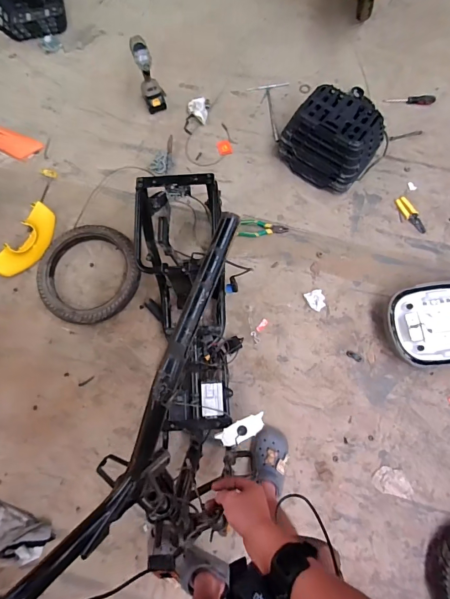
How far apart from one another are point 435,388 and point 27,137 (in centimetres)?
183.2

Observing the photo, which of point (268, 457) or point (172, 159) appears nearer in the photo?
point (268, 457)

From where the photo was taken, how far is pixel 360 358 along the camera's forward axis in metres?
1.265

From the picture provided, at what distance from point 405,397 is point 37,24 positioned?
215.1cm

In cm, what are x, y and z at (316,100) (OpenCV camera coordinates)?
(31.9, -68.8, 126.9)

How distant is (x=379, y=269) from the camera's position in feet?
4.474

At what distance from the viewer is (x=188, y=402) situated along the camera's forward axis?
1180mm

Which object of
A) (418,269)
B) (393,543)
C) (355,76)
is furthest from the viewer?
(355,76)

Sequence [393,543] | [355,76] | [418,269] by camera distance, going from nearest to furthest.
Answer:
[393,543] → [418,269] → [355,76]

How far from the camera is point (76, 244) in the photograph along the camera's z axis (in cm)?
137.1

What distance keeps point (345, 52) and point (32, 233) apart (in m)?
1.497

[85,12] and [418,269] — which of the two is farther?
[85,12]

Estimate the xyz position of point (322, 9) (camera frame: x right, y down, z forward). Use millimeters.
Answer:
(432, -1286, 1622)

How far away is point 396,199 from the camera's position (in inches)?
55.45

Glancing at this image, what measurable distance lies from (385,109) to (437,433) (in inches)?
49.56

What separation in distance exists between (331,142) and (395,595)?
4.742 feet

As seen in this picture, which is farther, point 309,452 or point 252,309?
point 252,309

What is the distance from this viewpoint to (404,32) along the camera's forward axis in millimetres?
1608

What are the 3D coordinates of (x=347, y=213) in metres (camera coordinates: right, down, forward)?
(0.470, -0.330, 1.406)

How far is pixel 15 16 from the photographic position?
5.465 feet

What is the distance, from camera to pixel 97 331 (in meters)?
1.294

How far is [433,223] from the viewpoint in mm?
1374

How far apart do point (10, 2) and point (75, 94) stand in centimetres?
59.8
